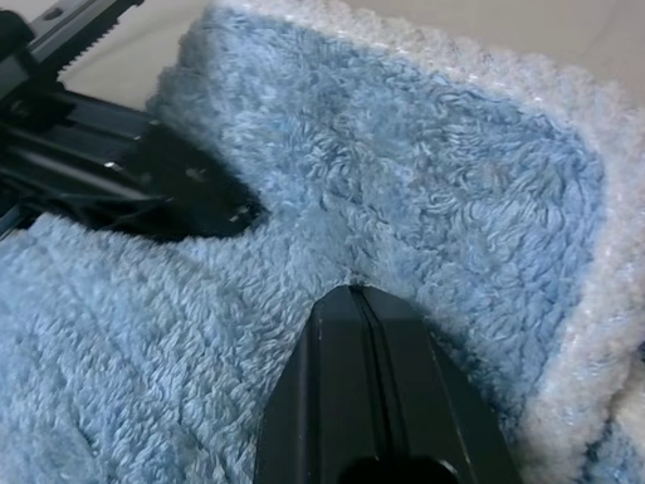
The depth of pixel (482, 264) is 9.0 centimetres.
The depth of pixel (350, 103) is 10.8 centimetres.
Of pixel (194, 368) and pixel (10, 243), nearest the camera position is pixel (194, 368).
Pixel (322, 236) sits 10.8 centimetres from the camera.
